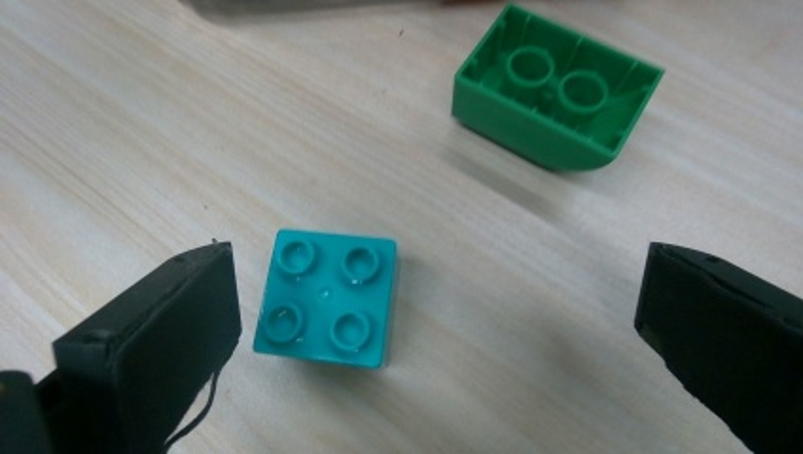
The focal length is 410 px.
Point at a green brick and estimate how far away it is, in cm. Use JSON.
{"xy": [553, 93], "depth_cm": 11.7}
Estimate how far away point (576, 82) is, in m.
0.115
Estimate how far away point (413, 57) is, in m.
0.147
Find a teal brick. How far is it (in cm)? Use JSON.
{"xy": [326, 299], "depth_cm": 10.2}
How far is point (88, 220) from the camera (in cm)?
13.4
